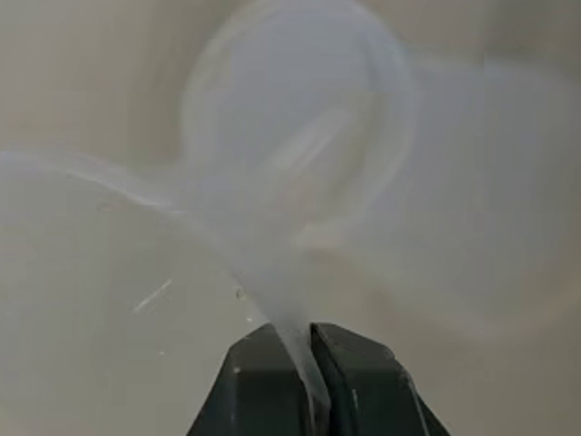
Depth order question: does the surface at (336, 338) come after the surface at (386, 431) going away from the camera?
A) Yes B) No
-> A
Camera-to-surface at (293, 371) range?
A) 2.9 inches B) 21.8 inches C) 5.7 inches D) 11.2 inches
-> A
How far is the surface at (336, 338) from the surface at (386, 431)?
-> 0.9 inches
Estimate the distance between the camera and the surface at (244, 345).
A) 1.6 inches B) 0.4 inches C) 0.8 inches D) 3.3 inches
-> D
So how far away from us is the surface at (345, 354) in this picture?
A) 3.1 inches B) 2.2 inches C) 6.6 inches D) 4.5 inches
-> A
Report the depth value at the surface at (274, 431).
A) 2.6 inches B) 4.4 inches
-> A
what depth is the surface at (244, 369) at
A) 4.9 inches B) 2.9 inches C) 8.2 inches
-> B
